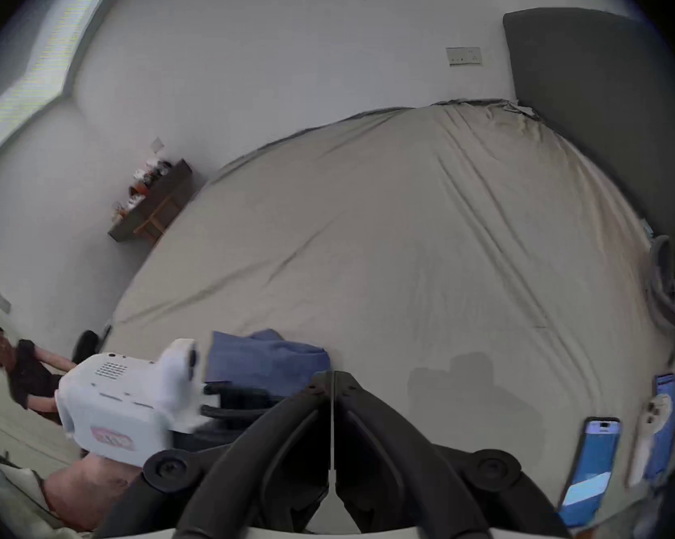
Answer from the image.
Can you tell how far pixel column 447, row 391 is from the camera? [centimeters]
24.0
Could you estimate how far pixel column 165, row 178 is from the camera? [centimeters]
133.8
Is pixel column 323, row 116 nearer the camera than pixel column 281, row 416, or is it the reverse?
pixel column 281, row 416
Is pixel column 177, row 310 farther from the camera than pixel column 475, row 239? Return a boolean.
true
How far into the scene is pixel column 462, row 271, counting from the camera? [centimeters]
33.9
